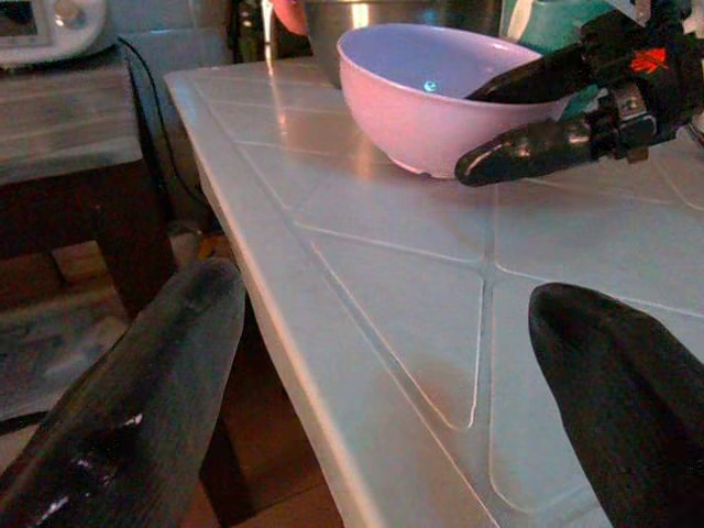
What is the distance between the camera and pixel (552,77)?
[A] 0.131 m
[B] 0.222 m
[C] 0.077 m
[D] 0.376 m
B
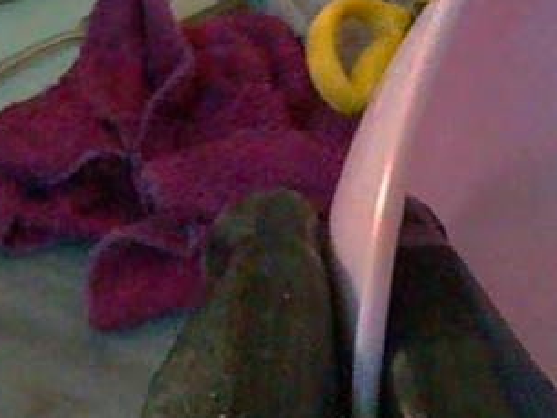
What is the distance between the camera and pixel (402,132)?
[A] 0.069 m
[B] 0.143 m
A
